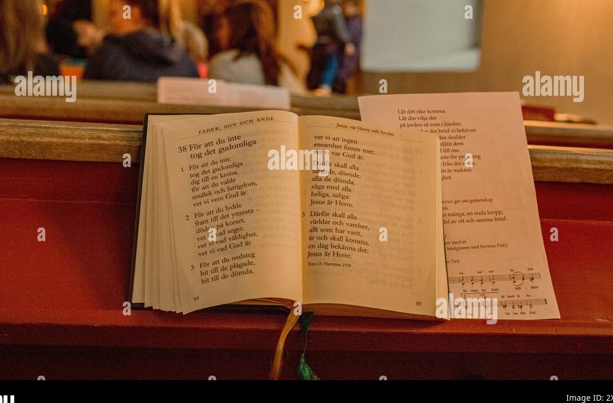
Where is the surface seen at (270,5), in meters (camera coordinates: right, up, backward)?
(-0.50, 2.76, -8.87)

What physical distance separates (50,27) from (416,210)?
6.68m

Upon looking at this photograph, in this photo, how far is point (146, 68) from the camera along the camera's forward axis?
318 cm

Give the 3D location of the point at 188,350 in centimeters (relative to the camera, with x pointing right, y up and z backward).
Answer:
(-19, -23, -100)

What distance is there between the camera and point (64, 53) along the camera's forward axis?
21.2ft

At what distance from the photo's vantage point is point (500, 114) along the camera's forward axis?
101 cm

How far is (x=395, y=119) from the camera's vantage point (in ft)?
3.25

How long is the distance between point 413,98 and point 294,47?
7.26 meters

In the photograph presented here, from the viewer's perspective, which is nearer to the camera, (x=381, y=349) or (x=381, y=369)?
(x=381, y=349)

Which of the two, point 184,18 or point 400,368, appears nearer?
point 400,368

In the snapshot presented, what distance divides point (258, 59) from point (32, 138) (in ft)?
8.26

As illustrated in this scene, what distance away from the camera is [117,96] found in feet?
6.68

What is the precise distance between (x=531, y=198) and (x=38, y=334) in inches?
28.7

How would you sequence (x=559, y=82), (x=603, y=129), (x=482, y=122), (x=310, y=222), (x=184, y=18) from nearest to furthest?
(x=310, y=222) → (x=482, y=122) → (x=603, y=129) → (x=559, y=82) → (x=184, y=18)

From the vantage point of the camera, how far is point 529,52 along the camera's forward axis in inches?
166

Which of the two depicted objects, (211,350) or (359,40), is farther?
(359,40)

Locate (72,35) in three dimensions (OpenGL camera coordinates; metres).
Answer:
(-2.46, 1.75, -6.62)

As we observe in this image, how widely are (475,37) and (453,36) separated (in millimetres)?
337

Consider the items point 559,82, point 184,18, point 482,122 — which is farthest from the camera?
point 184,18

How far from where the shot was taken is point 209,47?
28.6 ft

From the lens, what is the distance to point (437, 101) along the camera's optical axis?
1.01m

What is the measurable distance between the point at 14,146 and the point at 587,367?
3.21 ft

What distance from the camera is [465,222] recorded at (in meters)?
0.96
